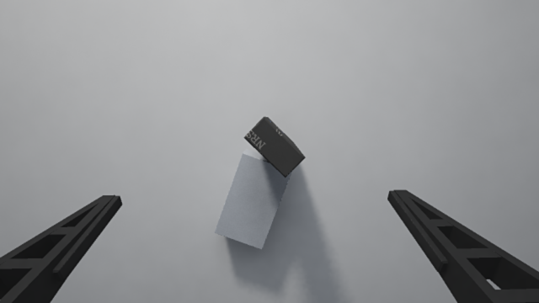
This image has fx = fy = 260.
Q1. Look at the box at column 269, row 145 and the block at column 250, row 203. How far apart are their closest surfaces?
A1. around 5mm

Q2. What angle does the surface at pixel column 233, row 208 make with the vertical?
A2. around 90 deg

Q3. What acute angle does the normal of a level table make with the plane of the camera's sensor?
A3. around 83 deg

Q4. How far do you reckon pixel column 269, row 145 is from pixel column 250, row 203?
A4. around 80mm

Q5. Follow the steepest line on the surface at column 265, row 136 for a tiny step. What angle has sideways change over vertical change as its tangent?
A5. around 90 deg

